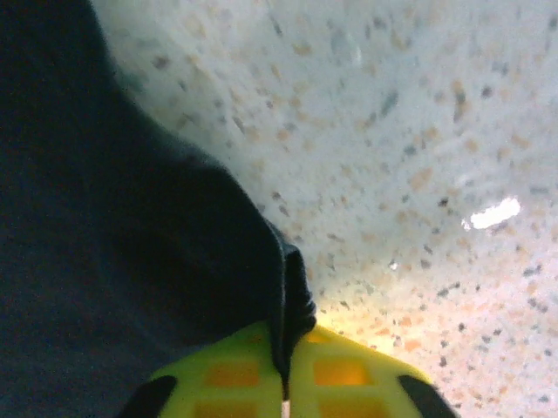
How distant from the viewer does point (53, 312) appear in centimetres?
9.9

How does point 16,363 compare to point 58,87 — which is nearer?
point 58,87

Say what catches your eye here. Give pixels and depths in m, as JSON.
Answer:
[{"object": "black fabric", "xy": [113, 243], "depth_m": 0.084}]

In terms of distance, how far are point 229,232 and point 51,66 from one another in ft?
0.162

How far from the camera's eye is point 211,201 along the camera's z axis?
0.250 feet

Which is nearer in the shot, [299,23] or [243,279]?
[299,23]

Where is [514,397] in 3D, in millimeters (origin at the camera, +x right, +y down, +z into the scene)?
(65, 51, 93)

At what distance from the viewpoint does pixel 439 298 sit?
8.2 centimetres

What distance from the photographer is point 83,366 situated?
0.358 feet

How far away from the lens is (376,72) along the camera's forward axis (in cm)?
6.2

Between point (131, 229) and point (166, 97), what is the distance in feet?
0.107

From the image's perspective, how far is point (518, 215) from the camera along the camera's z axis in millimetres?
70

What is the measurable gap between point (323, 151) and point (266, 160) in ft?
0.040

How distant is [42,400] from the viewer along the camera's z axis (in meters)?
0.122

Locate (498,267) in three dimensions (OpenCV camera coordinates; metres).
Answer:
(0.049, 0.012, 0.076)

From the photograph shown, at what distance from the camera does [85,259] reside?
8.8 centimetres
